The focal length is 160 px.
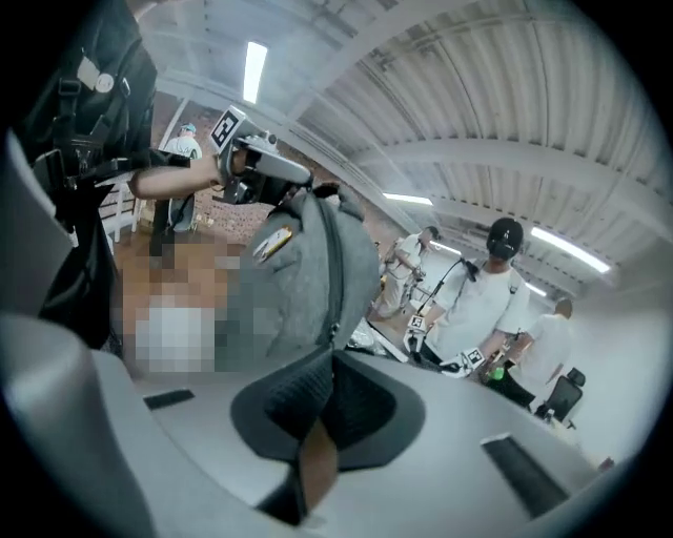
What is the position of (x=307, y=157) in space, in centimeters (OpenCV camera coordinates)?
(-59.7, -247.3, 307.2)

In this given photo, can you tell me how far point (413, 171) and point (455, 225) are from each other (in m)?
1.97

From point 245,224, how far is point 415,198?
135.80 inches

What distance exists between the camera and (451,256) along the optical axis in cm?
438.9

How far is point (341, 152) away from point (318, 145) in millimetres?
575

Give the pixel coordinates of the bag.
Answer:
(305, 273)

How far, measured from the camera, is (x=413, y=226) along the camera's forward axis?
4.78 metres

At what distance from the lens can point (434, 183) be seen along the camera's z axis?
2593 millimetres

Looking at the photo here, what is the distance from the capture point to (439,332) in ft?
2.76

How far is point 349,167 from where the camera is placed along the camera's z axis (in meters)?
3.29

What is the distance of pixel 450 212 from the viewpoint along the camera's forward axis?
2.79 metres

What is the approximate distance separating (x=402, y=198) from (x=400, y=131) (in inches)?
50.62

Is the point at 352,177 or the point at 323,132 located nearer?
the point at 323,132

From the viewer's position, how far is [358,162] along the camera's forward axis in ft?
9.66

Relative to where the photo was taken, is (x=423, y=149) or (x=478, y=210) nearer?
(x=423, y=149)

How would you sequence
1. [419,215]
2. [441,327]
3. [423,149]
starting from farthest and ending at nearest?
[419,215] > [423,149] > [441,327]

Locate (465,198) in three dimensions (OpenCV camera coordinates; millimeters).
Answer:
(2493, -1348, 2379)

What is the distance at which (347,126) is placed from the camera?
227.4 centimetres
